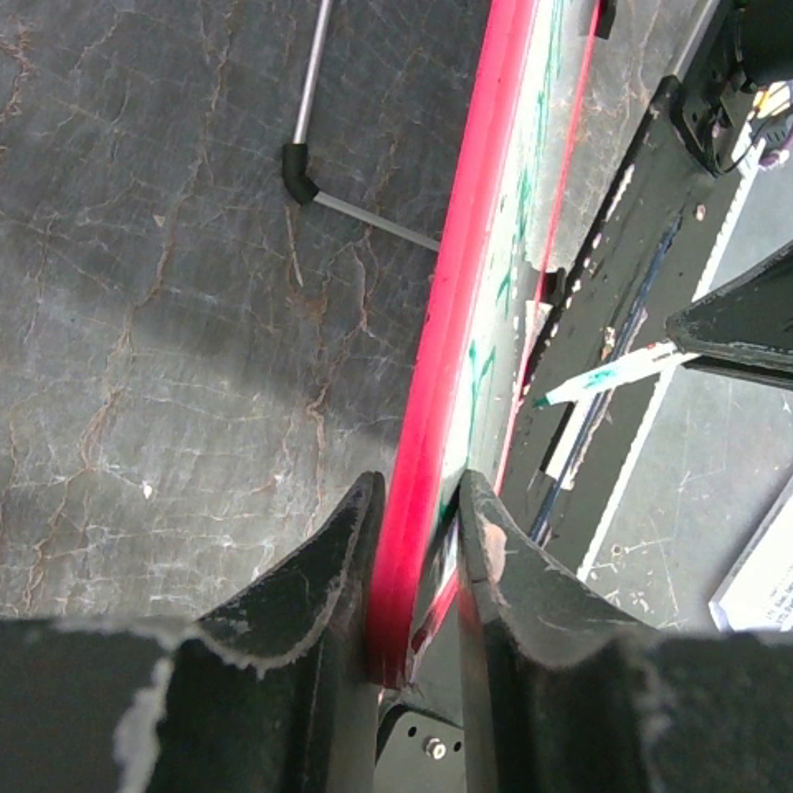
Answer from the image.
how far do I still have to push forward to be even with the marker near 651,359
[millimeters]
94 millimeters.
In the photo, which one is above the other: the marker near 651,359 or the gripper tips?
The marker near 651,359 appears above the gripper tips in the photo.
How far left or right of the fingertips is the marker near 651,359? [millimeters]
Close to 84 millimeters to the right.
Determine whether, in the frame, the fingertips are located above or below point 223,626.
The fingertips appear above point 223,626 in the frame.
